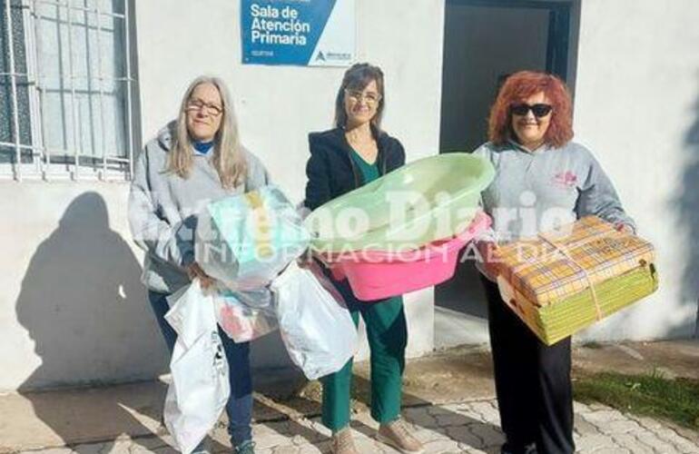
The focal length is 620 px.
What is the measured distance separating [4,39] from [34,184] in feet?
2.41

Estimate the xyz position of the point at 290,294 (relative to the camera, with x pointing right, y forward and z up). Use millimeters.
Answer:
(-204, 2127, -232)

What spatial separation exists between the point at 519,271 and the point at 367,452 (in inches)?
46.7

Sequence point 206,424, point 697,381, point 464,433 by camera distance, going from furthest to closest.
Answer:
point 697,381, point 464,433, point 206,424

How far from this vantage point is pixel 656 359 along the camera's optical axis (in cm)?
404

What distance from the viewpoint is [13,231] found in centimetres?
318

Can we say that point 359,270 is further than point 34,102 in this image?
No

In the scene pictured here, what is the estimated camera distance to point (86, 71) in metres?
3.25

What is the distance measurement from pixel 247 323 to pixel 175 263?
33cm

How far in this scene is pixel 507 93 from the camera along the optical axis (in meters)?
2.37

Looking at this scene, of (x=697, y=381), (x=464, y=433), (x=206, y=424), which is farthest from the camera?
(x=697, y=381)

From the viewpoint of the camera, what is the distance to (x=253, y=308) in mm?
2182

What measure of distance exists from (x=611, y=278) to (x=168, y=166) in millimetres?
1630

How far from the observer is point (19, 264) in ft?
10.6

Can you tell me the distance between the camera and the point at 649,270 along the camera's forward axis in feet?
7.28

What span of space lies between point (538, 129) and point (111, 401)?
8.32 ft

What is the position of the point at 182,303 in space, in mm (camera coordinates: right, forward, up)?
(-577, 2137, -264)

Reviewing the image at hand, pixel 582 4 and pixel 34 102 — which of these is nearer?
pixel 34 102

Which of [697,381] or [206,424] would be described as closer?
[206,424]

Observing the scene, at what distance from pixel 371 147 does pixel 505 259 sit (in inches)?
29.0

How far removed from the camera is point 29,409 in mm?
3170

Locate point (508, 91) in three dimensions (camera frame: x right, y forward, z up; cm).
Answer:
(61, 236, 52)

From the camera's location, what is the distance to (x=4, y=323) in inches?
128
